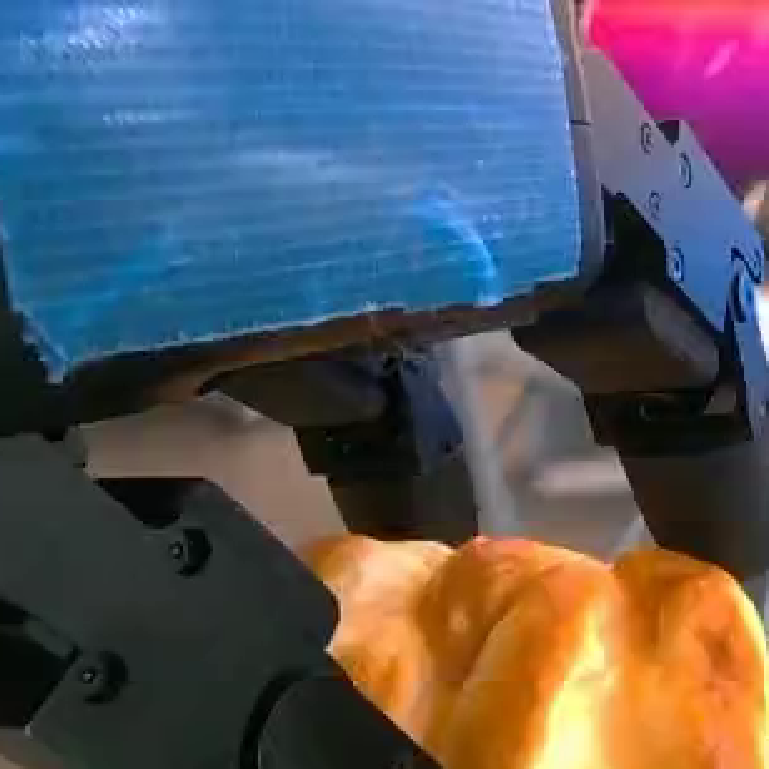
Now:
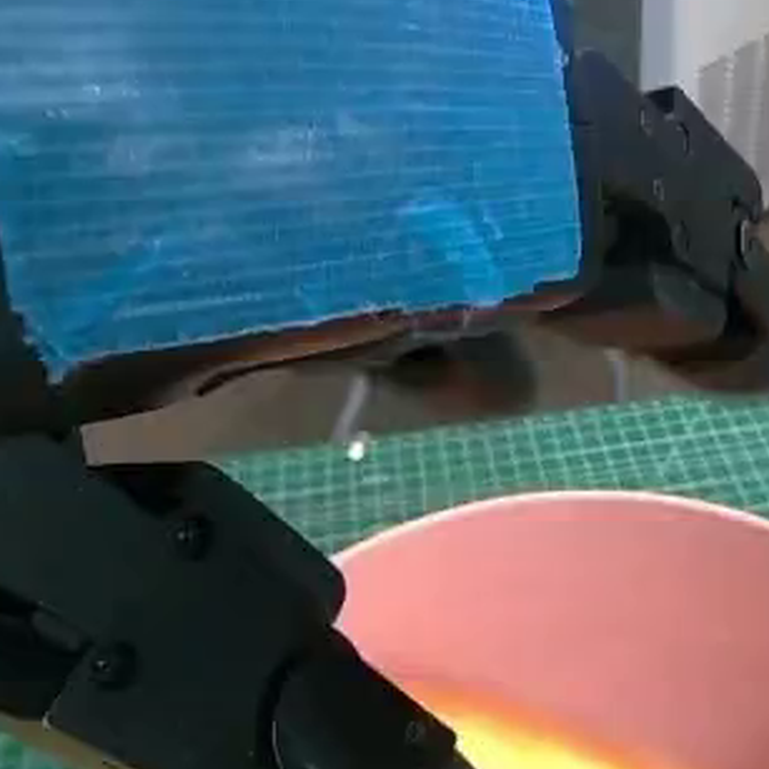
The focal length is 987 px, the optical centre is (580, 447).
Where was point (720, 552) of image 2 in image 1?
out of view
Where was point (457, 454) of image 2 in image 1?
out of view
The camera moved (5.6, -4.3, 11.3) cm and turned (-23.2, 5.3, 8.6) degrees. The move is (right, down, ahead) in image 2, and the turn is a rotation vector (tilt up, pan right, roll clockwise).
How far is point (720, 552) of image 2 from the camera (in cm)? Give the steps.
Same point in image 1: out of view, so can't triangulate
Estimated depth ≈ 26.6 cm
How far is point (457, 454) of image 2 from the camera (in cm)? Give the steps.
Same point in image 1: out of view, so can't triangulate
Estimated depth ≈ 42.9 cm
